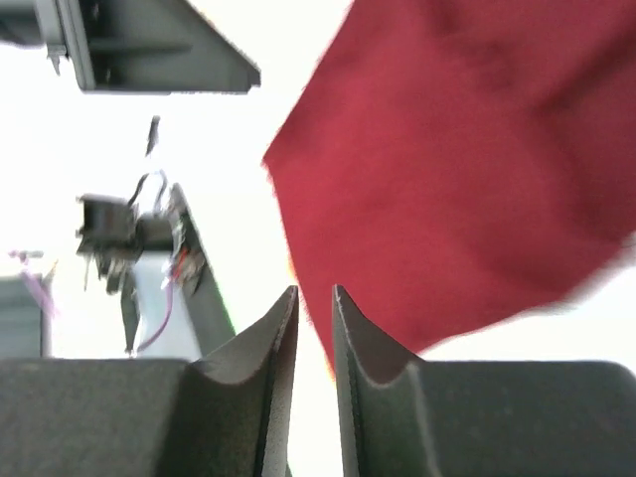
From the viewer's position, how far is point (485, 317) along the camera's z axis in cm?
19.0

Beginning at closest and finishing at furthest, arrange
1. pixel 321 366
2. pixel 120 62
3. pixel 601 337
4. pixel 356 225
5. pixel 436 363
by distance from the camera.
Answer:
pixel 436 363 < pixel 601 337 < pixel 120 62 < pixel 356 225 < pixel 321 366

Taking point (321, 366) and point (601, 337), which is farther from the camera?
point (321, 366)

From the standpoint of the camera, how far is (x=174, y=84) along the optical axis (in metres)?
0.213

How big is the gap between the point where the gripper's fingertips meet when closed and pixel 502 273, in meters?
0.095

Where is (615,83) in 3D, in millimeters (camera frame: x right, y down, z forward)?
(115, -61, 149)

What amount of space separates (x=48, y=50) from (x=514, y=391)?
0.836 feet

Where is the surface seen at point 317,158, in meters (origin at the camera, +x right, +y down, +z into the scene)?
(-0.001, -0.063, 0.293)

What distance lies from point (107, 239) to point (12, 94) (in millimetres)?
352

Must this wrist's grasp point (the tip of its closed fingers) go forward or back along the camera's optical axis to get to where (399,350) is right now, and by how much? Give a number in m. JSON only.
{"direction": "back", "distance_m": 0.064}

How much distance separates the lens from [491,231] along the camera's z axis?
18.8cm

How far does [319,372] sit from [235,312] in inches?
6.53

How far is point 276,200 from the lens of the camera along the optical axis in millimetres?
332

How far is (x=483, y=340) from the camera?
19.7cm

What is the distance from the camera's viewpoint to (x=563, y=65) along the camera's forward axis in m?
0.164

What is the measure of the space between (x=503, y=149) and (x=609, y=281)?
0.238ft

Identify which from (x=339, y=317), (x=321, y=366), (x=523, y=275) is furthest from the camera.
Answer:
(x=321, y=366)

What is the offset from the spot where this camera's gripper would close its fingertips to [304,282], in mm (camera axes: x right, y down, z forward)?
(-9, 11, 149)

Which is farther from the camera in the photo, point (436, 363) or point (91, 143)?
point (91, 143)

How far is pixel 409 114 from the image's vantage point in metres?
0.226

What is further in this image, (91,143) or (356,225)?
(91,143)

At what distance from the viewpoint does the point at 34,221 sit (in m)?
0.451

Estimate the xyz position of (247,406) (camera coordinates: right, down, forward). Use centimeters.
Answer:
(-0.9, 2.0, 4.8)

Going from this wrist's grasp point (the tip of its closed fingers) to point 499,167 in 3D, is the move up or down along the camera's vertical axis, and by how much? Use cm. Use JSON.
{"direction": "up", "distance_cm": 5.5}

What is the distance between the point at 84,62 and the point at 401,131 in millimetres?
173

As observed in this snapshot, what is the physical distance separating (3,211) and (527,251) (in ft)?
1.703

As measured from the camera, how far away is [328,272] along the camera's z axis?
277 mm
